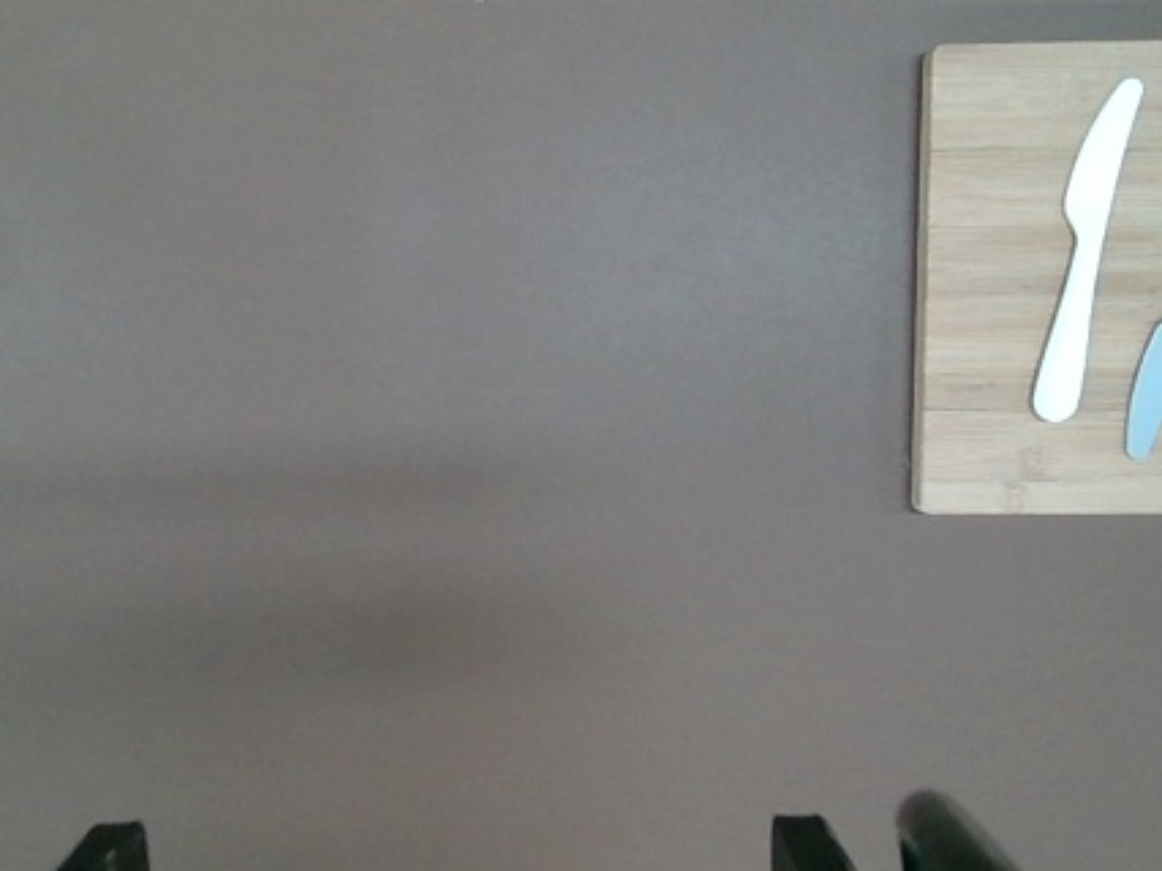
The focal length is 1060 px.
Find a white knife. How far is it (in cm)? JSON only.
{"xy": [1095, 181], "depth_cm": 52.4}
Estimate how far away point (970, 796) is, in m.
0.575
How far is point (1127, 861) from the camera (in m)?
0.575
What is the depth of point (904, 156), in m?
0.542
